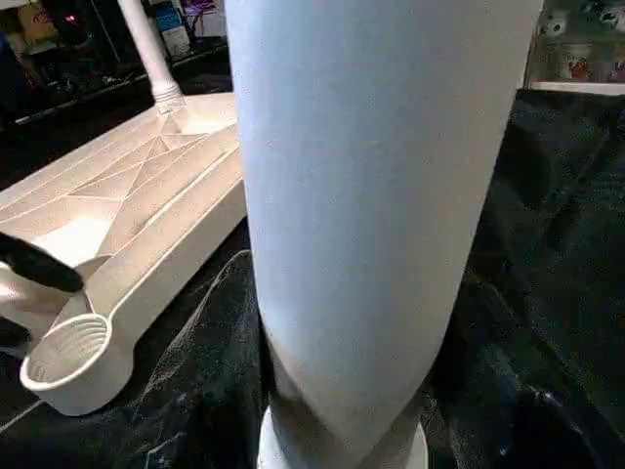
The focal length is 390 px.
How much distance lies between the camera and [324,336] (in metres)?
0.064

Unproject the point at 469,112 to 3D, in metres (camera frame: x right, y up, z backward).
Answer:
(0.019, 0.015, -0.047)

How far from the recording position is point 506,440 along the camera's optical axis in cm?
5.9

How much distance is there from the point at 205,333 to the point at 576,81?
4.201 feet

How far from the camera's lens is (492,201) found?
34.4cm

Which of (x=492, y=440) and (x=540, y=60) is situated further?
(x=540, y=60)

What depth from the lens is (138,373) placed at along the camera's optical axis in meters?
0.251

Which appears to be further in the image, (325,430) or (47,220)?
(47,220)

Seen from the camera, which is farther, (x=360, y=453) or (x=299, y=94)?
(x=360, y=453)

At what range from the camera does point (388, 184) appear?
0.049 metres

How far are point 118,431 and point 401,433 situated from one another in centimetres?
19.8

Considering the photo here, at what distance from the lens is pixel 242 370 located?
0.062 metres

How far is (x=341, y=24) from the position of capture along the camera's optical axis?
4.1cm

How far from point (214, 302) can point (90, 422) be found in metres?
0.216

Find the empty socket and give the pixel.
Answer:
(62,352)

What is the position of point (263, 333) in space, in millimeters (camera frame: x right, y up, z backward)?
(-9, -20, -76)

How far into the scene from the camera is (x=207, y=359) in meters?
0.059
